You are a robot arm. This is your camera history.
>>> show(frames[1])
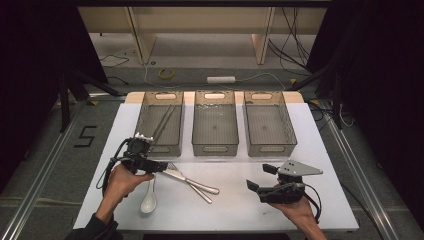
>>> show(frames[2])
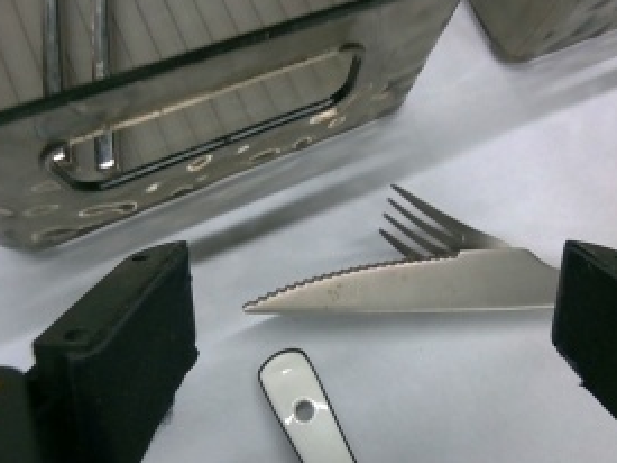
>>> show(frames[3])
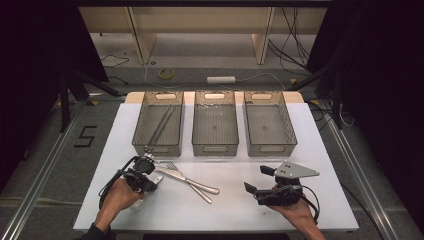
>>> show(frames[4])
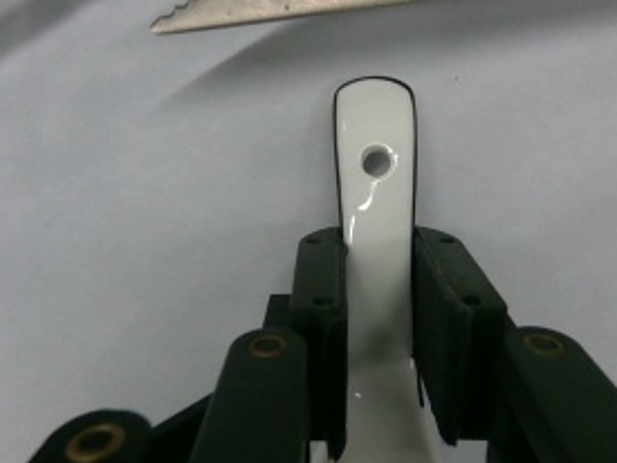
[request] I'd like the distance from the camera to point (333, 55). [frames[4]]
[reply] 4.3 inches
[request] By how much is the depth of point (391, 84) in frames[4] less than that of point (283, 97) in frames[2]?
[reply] 3.2 inches
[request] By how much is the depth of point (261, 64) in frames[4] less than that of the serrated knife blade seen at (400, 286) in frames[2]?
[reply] 1.8 inches
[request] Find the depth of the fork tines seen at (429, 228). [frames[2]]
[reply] 6.9 inches
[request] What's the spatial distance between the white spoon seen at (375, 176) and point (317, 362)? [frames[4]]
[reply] 1.4 inches
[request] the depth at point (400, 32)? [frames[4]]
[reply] 4.3 inches
